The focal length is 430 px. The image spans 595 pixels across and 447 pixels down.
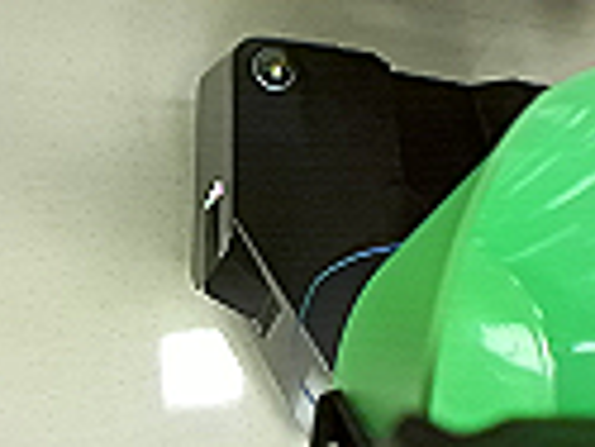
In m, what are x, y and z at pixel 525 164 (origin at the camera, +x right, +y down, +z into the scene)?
(0.092, -0.024, 0.181)

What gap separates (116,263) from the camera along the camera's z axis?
73.5cm

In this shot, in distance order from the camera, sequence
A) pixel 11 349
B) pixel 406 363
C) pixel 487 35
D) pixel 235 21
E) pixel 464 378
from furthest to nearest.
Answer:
pixel 487 35 > pixel 235 21 > pixel 11 349 > pixel 464 378 > pixel 406 363

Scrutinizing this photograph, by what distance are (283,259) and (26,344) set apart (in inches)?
19.88

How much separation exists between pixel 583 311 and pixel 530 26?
121.4 centimetres

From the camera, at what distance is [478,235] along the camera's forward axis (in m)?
0.198

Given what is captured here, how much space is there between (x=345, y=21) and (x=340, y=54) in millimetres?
435

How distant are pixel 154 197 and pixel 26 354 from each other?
33.3 centimetres

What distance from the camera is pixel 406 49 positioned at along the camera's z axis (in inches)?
39.29

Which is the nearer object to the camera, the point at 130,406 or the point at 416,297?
the point at 416,297

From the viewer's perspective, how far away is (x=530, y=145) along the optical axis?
6.69 inches

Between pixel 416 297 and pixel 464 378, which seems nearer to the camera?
pixel 416 297

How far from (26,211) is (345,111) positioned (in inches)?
21.82

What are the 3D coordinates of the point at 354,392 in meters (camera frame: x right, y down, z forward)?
(0.018, 0.053, 0.136)

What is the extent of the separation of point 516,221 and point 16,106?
81.0 centimetres

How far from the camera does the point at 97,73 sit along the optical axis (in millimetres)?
765

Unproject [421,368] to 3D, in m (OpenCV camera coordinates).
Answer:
(0.030, 0.036, 0.109)

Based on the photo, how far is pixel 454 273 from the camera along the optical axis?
4.45 inches

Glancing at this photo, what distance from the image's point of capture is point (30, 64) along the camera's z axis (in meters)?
0.734

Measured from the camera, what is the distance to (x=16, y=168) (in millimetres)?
708

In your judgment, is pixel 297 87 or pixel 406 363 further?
pixel 297 87

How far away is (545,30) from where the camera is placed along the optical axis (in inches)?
46.51

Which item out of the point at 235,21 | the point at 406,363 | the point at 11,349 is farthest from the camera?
the point at 235,21
